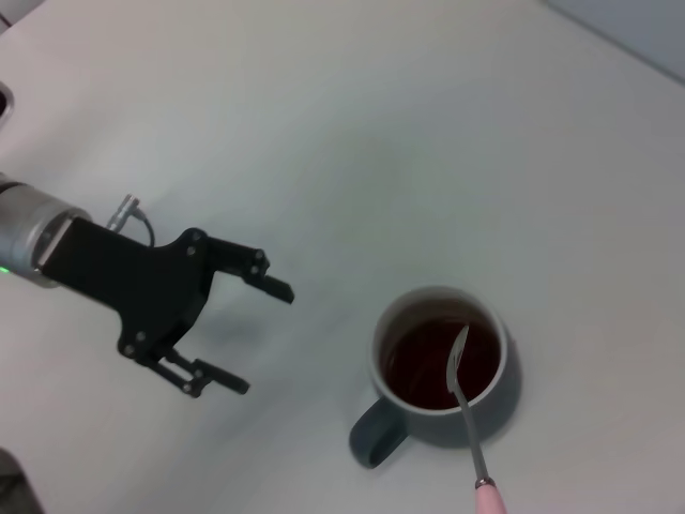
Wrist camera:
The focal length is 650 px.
Query: What's the camera's distance to the cup at 439,369 in millimetres?
Result: 430 mm
Query: What's the camera's distance to pixel 149,477 in millimetres?
Result: 465 mm
Query: What's the camera's distance to pixel 73,170 in millimetres?
Result: 607 mm
Query: What's the camera's distance to pixel 303,283 in millimetres?
Result: 501 mm
Query: What's the camera's distance to pixel 154,450 in millimetres?
Result: 473 mm
Query: What's the camera's distance to pixel 594,208 in millimetres?
Result: 471 mm
